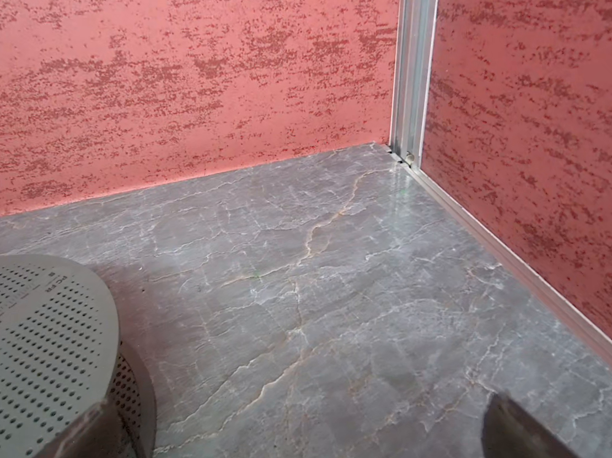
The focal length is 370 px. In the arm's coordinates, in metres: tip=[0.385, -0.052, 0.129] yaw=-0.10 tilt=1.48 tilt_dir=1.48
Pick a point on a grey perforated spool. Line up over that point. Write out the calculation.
Grey perforated spool: pixel (16, 318)
Where the gripper would land: below the picture
Error right in the picture ≈ -0.157 m
Error up in the picture ≈ 0.093 m
Picture right, in the arm's axes = (cos(yaw), sin(yaw)) = (cos(-0.10), sin(-0.10)) = (0.995, -0.100)
Picture up, in the arm's axes = (-sin(yaw), cos(yaw)) = (0.100, 0.995)
Move = error right * picture right + error up * picture up = -0.157 * (0.995, -0.100) + 0.093 * (0.100, 0.995) = (-0.147, 0.108) m
Target = tip + move = (0.385, -0.052) + (-0.147, 0.108) = (0.238, 0.056) m
Length of the move = sqrt((-0.147)^2 + 0.108^2) = 0.182 m
Lined up before moving (within 0.02 m)? 0.182 >= 0.02, so no
